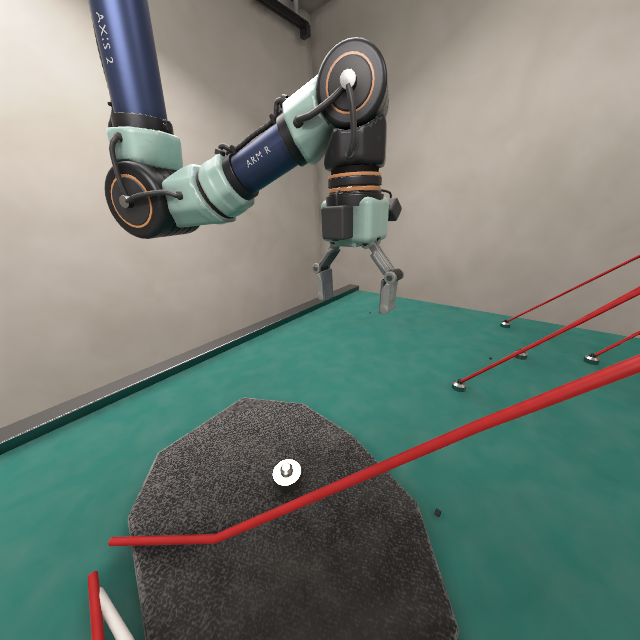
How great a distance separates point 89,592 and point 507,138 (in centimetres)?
214.9

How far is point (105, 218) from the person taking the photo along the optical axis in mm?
1278

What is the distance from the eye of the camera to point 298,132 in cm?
27.6

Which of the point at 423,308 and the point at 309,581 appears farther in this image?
the point at 423,308

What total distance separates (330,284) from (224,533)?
1.041ft

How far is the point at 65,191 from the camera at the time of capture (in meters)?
1.155

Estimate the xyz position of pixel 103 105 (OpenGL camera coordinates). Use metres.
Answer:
(-0.990, 0.981, -1.188)

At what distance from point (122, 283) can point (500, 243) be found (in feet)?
7.255

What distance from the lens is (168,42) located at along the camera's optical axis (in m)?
1.317

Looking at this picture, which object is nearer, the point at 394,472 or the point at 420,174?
the point at 394,472

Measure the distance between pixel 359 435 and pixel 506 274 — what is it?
1738 mm

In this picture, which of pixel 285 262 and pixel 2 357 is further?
pixel 285 262

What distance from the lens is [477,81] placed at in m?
1.447

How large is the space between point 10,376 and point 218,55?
1.976m

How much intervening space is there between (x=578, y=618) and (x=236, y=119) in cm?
223.5

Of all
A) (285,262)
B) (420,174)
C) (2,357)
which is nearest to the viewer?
(2,357)

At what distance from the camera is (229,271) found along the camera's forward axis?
185.2 cm

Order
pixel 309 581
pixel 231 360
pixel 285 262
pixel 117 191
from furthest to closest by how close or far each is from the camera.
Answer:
pixel 285 262 > pixel 231 360 > pixel 117 191 > pixel 309 581

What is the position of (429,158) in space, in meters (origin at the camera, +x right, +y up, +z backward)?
(0.723, 1.066, -1.714)

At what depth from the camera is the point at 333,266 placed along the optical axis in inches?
99.17

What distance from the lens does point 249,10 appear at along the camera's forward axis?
157.7cm

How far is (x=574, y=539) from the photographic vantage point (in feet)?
0.901

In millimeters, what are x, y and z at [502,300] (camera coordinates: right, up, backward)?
(1203, 129, -1712)
